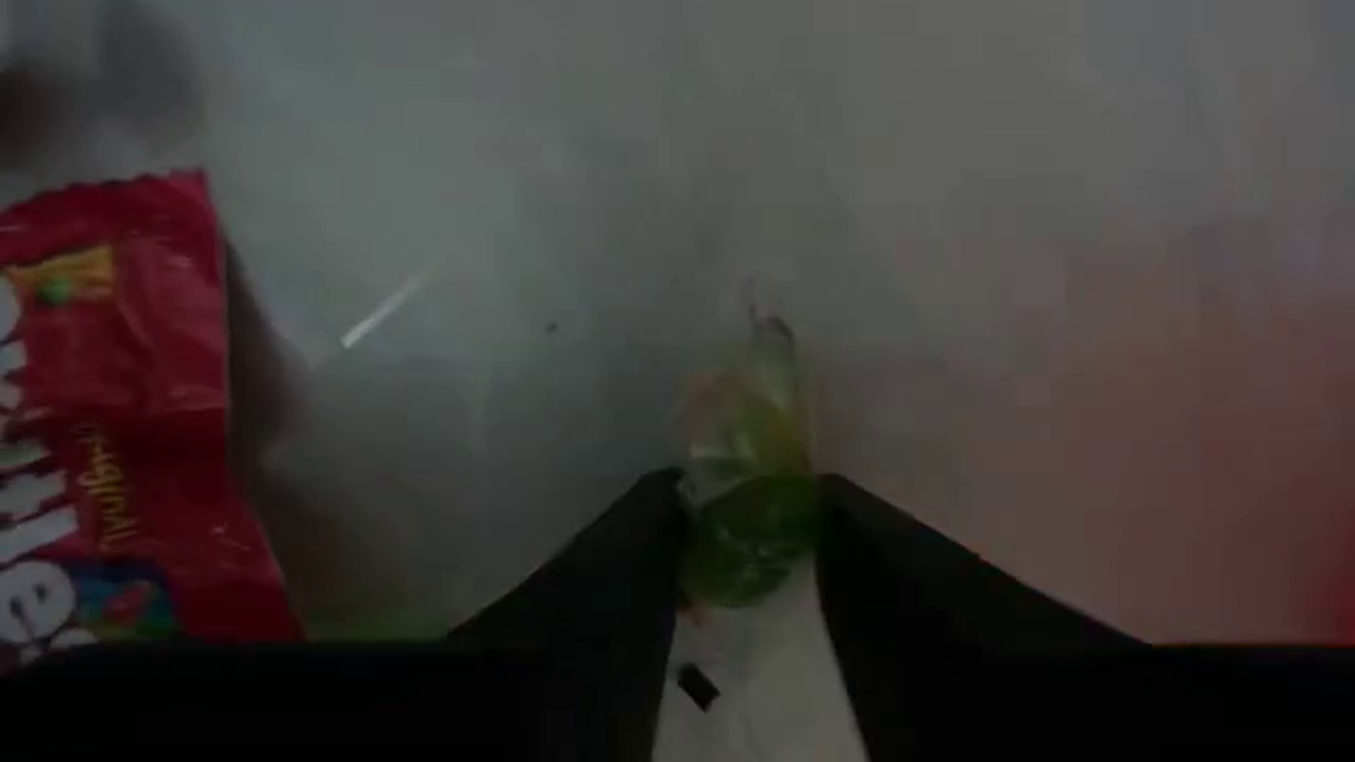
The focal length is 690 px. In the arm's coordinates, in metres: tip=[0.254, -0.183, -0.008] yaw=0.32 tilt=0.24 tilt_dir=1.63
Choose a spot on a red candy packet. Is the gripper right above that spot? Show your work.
Red candy packet: pixel (134, 547)
Spot straight below the gripper: (750, 501)
Error right in the image ≈ -0.081 m
Error up in the image ≈ 0.001 m
Image right, in the arm's axes = (cos(yaw), sin(yaw)) = (cos(0.32), sin(0.32)) = (0.949, 0.315)
Image up, in the arm's axes = (-sin(yaw), cos(yaw)) = (-0.315, 0.949)
Move = error right × image right + error up × image up = -0.081 × (0.949, 0.315) + 0.001 × (-0.315, 0.949) = (-0.077, -0.025) m
Target = tip + move = (0.254, -0.183) + (-0.077, -0.025) = (0.177, -0.208) m
Distance to move = √((-0.077)² + (-0.025)²) = 0.081 m
Lined up (within 0.02 m)? 0.081 ≥ 0.02, so no
